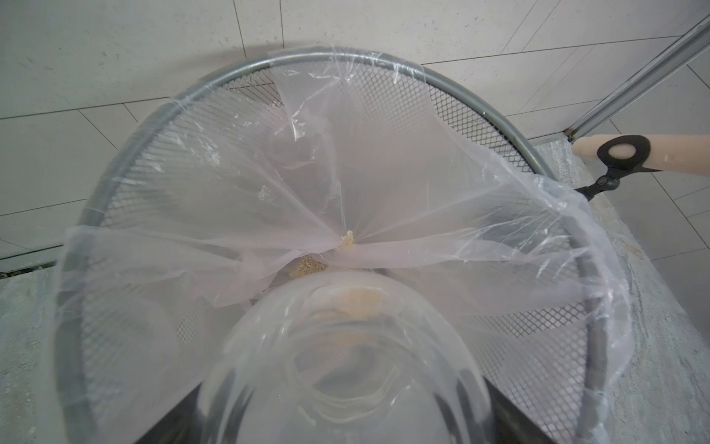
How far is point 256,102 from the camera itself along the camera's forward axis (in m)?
0.168

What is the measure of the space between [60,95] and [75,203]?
166mm

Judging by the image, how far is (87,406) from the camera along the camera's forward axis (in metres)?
0.095

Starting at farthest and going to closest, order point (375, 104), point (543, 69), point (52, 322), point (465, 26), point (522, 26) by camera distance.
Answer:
point (543, 69) → point (522, 26) → point (465, 26) → point (375, 104) → point (52, 322)

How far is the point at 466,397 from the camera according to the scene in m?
0.079

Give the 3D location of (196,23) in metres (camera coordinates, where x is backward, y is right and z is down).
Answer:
(-0.210, -0.126, -0.167)

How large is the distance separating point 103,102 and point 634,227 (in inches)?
35.06

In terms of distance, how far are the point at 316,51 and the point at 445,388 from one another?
0.608ft

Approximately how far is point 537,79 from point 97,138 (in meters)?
0.615

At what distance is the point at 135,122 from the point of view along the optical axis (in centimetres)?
26.5

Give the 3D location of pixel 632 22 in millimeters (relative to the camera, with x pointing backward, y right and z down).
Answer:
(-361, 417, -286)

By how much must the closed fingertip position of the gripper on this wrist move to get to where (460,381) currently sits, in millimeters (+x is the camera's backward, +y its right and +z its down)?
(14, 38, -5)

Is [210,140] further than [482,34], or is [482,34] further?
[482,34]

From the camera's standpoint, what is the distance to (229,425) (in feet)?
0.241

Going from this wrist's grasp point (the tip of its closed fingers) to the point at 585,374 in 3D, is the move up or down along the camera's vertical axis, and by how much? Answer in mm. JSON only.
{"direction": "down", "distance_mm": 19}

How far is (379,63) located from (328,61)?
0.037m

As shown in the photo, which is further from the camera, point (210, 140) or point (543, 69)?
point (543, 69)

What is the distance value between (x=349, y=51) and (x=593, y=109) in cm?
68.8

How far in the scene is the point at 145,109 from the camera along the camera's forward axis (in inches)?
10.09

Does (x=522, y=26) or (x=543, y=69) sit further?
(x=543, y=69)

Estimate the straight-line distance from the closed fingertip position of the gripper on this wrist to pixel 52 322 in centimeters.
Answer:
11.8

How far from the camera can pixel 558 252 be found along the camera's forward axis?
149 millimetres

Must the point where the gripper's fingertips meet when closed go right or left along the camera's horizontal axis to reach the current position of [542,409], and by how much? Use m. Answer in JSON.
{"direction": "right", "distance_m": 0.105}

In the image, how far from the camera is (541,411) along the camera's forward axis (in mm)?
131

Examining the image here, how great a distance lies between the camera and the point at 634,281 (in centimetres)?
47.5

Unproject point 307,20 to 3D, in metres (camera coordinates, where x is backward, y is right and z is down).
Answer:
(-0.235, -0.035, -0.189)

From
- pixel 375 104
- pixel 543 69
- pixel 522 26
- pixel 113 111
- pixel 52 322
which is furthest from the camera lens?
pixel 543 69
